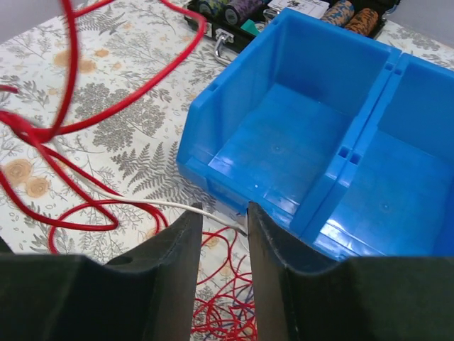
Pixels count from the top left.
What is the longest dimension of the blue bin @ (273, 129)? Round it.
=> 25 cm
What would you say the width of the blue bin @ (273, 129) is? Round it.
=> 15 cm
I want to know how far the blue bin @ (273, 129) is from the camera. Round it.
=> 39 cm
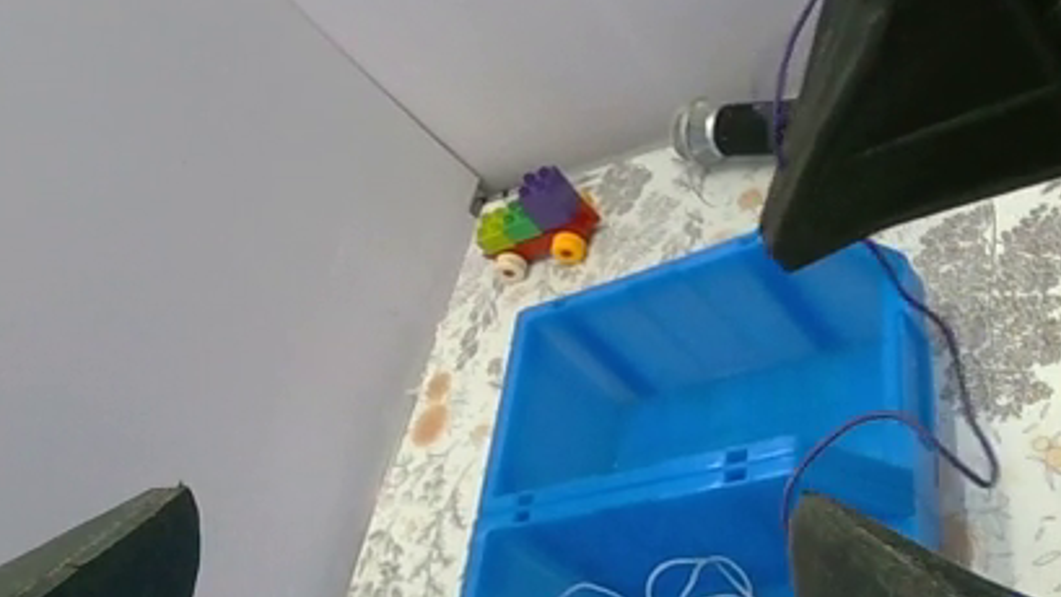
I want to know how far the blue bin @ (693, 364) is from the camera. Round it.
=> 68 cm
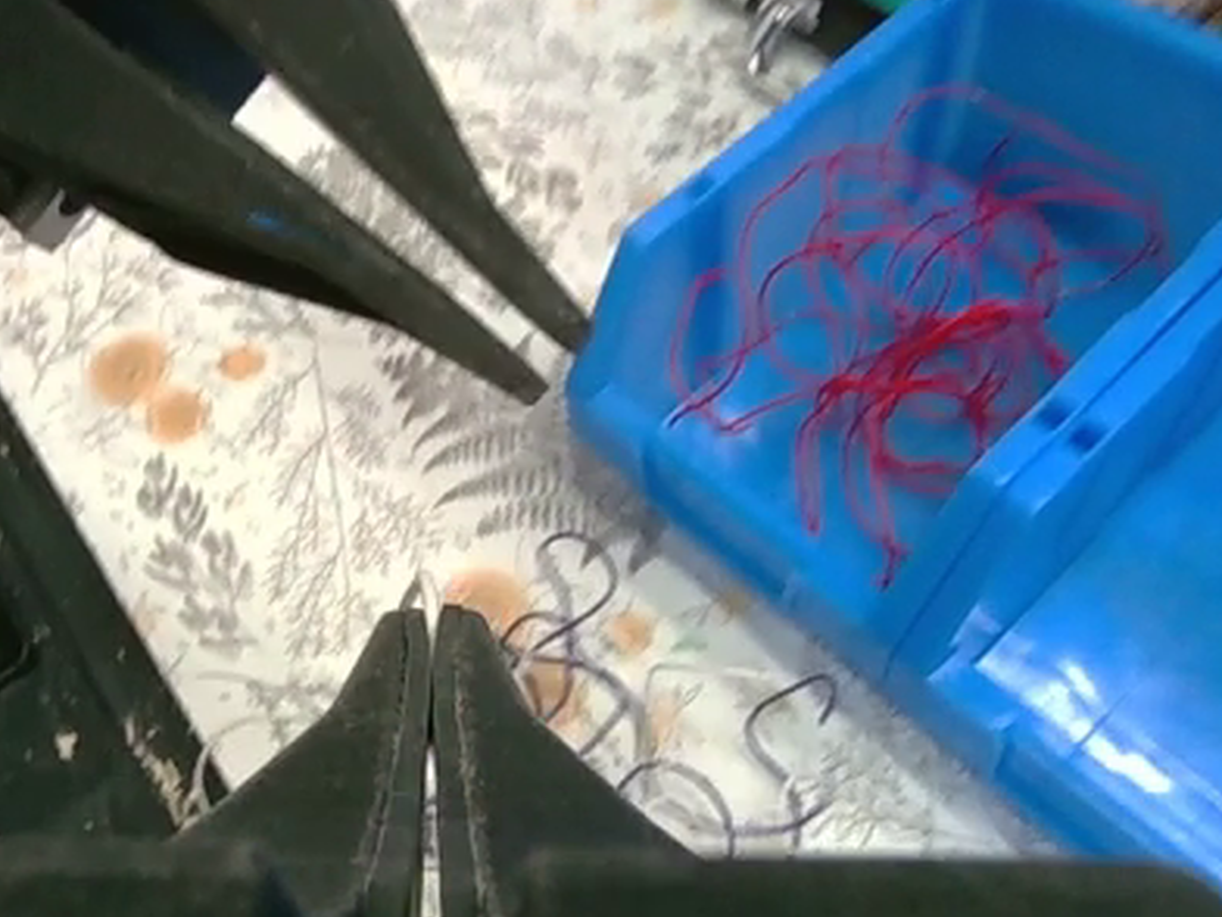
I want to know how far the blue bin @ (1217, 123) is from the camera. Round it.
=> 43 cm
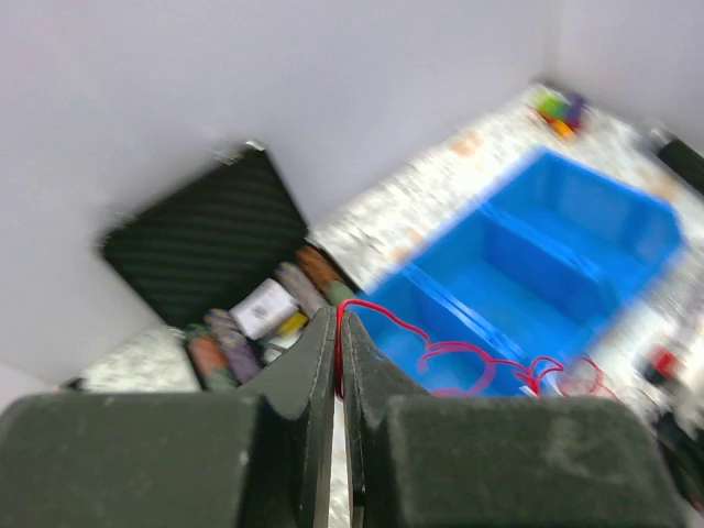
I want to know how far the black case @ (194, 253) is from the camera. Round it.
=> 71 cm
